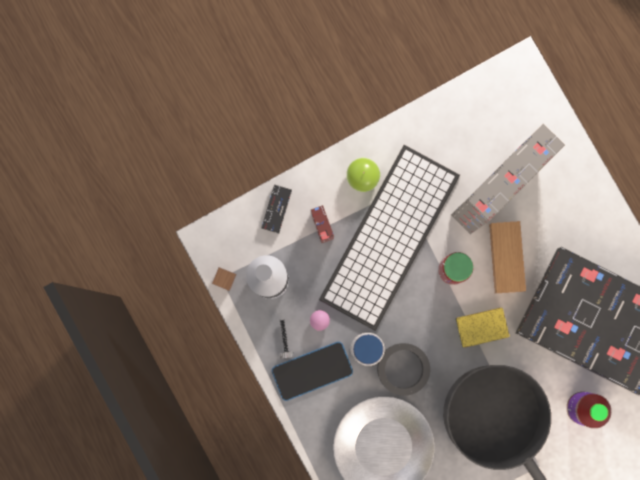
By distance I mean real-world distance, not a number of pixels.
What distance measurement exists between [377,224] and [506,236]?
0.26 m

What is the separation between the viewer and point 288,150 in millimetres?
3430

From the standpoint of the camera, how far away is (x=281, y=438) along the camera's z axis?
3.38m

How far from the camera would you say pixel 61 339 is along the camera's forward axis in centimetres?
339.4

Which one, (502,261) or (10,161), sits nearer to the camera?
(502,261)

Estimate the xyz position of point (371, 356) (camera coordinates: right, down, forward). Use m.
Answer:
(0.098, 0.221, 2.549)

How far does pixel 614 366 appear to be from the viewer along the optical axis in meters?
2.63

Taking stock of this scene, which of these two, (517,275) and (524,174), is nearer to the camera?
(524,174)

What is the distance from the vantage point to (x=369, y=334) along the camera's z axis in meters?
2.55

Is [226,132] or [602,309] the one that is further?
[226,132]

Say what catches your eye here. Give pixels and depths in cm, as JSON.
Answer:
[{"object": "jar", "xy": [455, 268], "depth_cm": 257.9}, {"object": "block", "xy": [507, 257], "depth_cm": 266.6}]

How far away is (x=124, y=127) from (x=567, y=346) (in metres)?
1.36

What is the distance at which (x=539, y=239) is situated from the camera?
2705mm

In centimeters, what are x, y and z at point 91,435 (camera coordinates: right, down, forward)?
(-57.5, 49.2, 337.7)

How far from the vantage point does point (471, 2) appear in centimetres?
345.8

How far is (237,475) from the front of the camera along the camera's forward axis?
3.37 m

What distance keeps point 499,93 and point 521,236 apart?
29.8cm

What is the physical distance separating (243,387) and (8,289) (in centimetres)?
64.6
